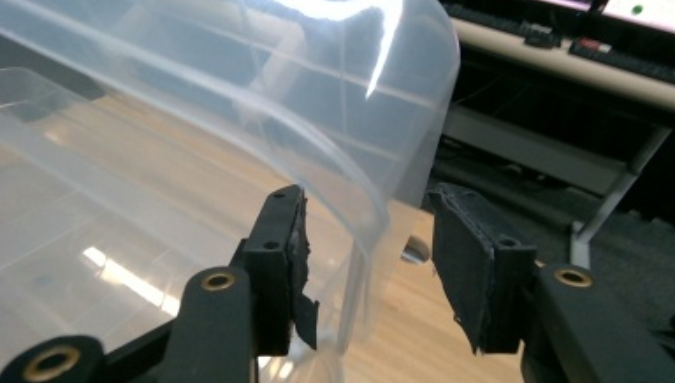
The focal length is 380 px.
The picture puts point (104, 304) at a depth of 12 inches.
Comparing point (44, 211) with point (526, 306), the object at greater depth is point (44, 211).
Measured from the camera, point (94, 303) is 12 inches away.
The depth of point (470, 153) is 83 inches.
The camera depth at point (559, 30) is 53 inches.
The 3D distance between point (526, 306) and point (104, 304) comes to 13 inches.
